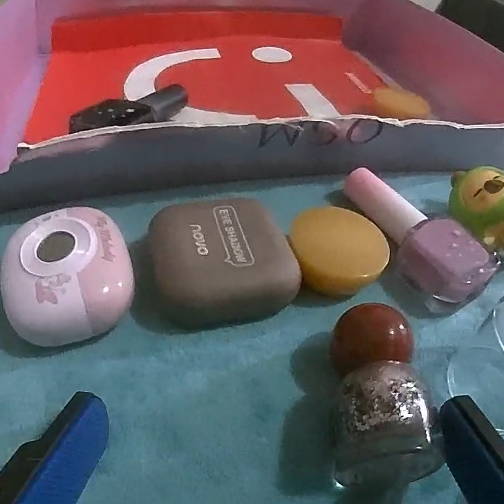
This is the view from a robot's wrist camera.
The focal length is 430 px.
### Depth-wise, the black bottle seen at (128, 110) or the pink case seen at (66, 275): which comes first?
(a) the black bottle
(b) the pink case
(b)

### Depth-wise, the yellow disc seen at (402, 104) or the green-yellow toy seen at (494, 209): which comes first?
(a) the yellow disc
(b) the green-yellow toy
(b)

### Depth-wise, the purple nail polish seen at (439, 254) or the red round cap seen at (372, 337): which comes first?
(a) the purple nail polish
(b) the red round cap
(b)

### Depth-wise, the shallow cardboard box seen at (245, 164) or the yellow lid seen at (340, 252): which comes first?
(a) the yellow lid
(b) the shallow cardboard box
(a)

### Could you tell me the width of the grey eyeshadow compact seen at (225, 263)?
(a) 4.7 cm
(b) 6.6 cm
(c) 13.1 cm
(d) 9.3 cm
(a)

